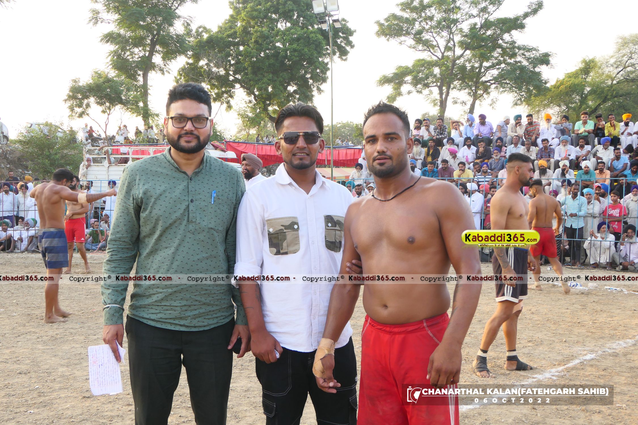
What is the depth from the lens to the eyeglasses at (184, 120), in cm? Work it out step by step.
Edge pixels: (167, 117), (209, 118)
Physical size across the view: about 14.7 cm
Size in pixels = sqrt((209 - 167)^2 + (118 - 117)^2) = 42 px
Focal length: about 730 px
Depth = focal length * physical size / size in pixels = 730 * 14.7 / 42 = 255.5 cm
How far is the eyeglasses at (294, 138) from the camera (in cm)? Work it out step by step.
Edge pixels: (279, 137), (320, 137)
Physical size across the view: about 15.2 cm
Size in pixels = 320 - 279 = 41 px
Depth = focal length * physical size / size in pixels = 730 * 15.2 / 41 = 270.6 cm
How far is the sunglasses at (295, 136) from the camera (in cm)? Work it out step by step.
Edge pixels: (278, 137), (320, 137)
Physical size across the view: about 15.3 cm
Size in pixels = 320 - 278 = 42 px
Depth = focal length * physical size / size in pixels = 730 * 15.3 / 42 = 265.9 cm
